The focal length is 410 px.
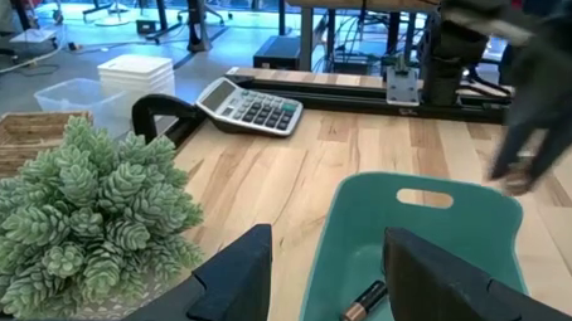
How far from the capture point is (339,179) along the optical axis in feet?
1.630

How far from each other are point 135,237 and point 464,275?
0.220m

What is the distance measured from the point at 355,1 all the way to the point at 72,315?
5.896 ft

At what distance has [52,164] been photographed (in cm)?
26.4

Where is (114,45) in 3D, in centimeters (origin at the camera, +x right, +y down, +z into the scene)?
(-168.0, -111.9, 405.1)

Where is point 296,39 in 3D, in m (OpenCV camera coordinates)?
(0.067, -0.743, 2.543)

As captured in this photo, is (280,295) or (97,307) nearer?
(97,307)

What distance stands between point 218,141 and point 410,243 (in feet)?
1.669

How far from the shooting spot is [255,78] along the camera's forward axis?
76.5 cm

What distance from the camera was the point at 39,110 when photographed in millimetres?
2813

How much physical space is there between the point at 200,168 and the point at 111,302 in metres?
0.257

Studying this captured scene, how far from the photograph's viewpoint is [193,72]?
335.8 cm

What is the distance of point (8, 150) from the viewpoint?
1925 mm

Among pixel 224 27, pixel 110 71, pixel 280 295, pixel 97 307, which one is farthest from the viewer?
pixel 224 27

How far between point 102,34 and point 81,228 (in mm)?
4738

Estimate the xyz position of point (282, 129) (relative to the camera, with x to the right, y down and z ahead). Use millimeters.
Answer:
(-4, -45, 594)

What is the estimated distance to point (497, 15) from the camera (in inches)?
9.84

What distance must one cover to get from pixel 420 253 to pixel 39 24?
16.500 ft

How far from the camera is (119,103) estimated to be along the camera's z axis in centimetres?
247.5

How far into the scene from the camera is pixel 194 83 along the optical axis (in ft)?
10.231

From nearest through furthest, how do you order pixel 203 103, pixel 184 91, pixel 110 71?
pixel 203 103, pixel 110 71, pixel 184 91
